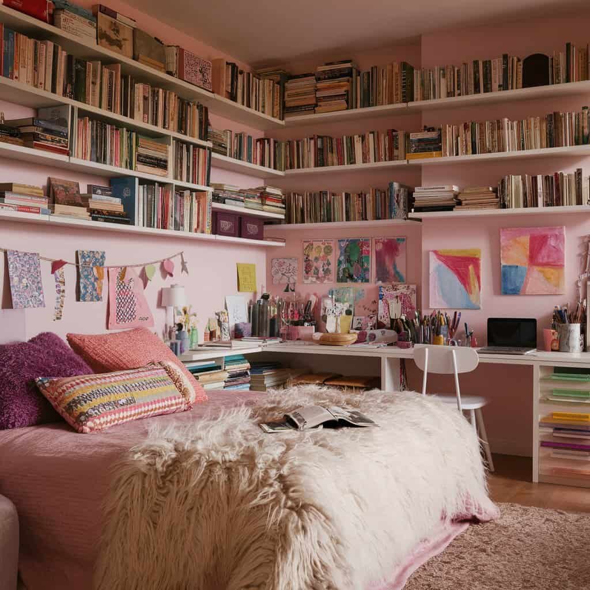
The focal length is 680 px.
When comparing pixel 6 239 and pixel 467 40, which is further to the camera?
pixel 467 40

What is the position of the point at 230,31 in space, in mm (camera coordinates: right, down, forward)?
(-425, -1730, 4434)

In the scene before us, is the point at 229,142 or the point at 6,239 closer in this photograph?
the point at 6,239

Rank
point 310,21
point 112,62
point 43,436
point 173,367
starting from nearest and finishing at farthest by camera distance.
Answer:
point 43,436
point 173,367
point 112,62
point 310,21

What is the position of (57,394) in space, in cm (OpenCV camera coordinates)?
(-91, 38, 258)

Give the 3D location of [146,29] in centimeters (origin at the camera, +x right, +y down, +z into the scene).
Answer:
(-91, -162, 413)

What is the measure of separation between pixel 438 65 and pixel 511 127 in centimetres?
70

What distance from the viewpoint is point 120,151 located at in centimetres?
363

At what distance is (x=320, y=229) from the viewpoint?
5.05 meters

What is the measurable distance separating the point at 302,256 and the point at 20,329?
238 cm

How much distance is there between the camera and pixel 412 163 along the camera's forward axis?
4461 millimetres

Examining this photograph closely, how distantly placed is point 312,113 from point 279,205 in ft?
2.32

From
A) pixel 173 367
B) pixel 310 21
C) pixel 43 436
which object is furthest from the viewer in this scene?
pixel 310 21

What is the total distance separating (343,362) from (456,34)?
7.86 feet

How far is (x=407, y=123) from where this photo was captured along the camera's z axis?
4.73 meters

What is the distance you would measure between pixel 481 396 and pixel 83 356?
2385 millimetres

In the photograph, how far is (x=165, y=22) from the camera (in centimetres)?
427

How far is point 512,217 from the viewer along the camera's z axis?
14.3 ft

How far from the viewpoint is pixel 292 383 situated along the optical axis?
4.60 m

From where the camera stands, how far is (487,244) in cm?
443

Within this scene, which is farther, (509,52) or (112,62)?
(509,52)

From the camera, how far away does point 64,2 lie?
331 cm

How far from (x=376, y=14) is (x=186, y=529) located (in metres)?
3.42
